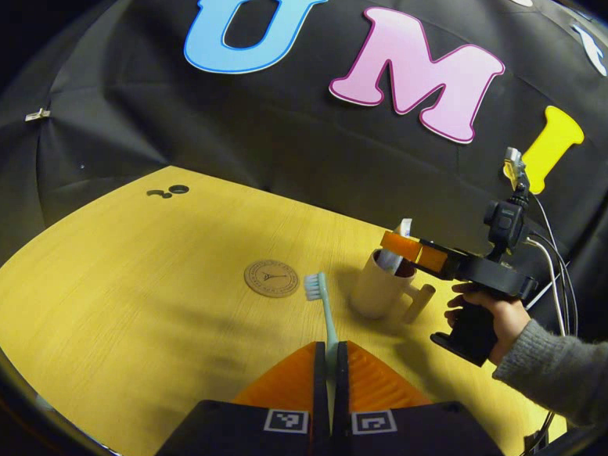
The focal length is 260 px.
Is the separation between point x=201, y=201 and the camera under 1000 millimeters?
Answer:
Yes
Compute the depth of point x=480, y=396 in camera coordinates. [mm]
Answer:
I'd say 222 millimeters.
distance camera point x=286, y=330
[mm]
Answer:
I'd estimate 314 millimeters.
